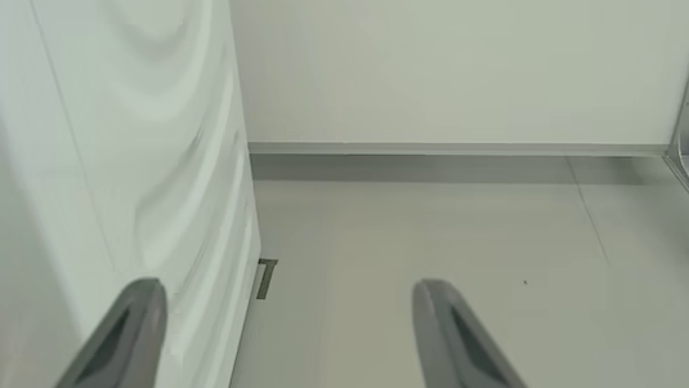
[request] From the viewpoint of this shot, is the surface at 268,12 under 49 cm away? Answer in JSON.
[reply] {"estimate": false}
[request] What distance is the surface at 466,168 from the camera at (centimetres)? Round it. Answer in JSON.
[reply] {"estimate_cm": 107}
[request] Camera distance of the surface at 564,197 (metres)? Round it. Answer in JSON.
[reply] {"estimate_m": 0.99}
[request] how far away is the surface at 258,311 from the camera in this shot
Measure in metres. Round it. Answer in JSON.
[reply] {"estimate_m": 0.78}
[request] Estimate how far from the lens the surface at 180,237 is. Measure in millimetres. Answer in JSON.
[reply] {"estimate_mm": 494}
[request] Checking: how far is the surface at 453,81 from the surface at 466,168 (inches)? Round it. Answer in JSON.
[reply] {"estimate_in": 7}
